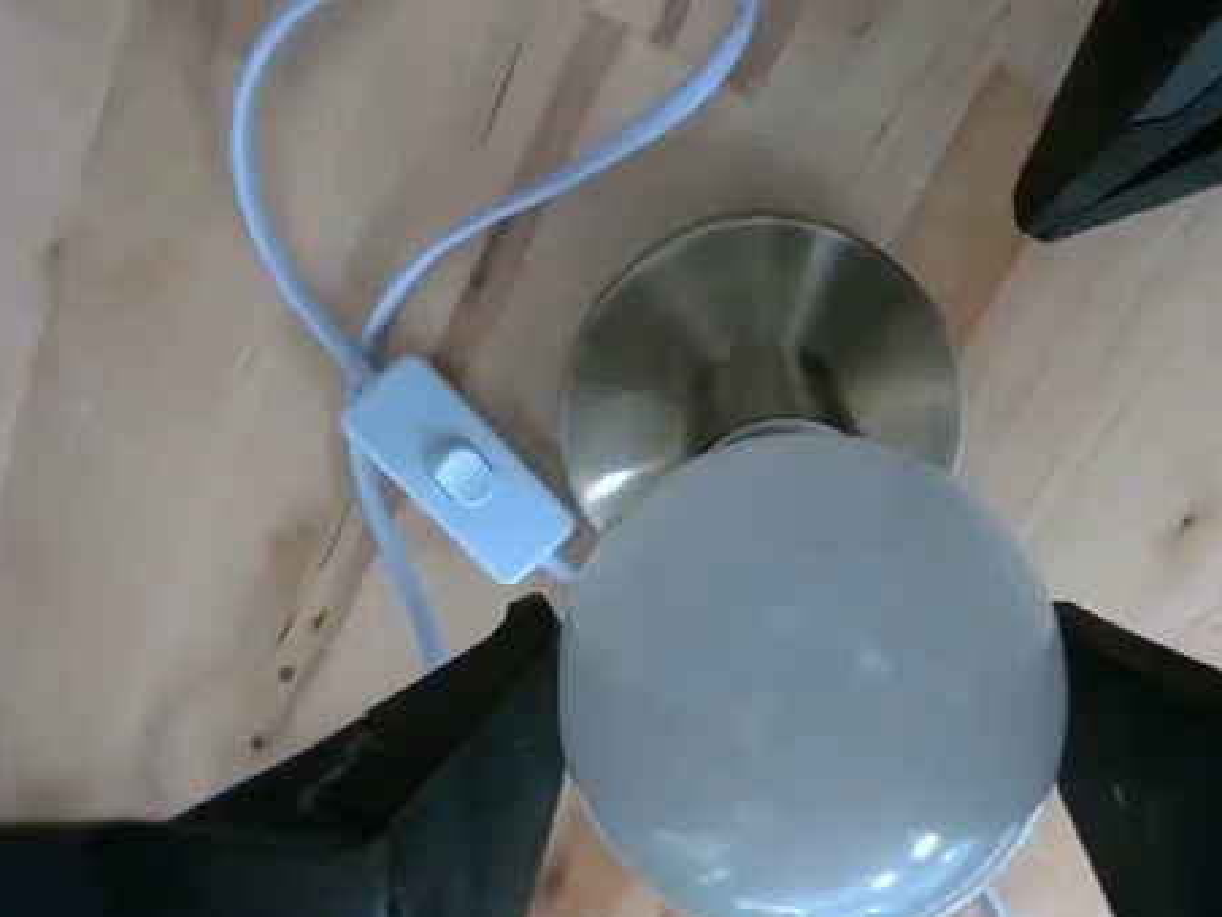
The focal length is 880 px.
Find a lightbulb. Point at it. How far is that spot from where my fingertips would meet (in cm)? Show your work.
Where the fingertips would meet: at (802, 640), depth ~ 10.9 cm
Lightbulb: at (812, 699), depth ~ 8.4 cm
Ahead = object depth - fingertip depth = 8.4 - 10.9 = -2.5 cm
Right of the fingertips ~ -0.1 cm
Down from the fingertips ~ 0.2 cm
Distance = sqrt(ahead**2 + right**2 + down**2) = sqrt((-2.5)**2 + (-0.1)**2 + 0.2**2) = 2.5 cm
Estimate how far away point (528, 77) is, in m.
0.204
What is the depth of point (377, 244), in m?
0.217
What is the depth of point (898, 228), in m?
0.215
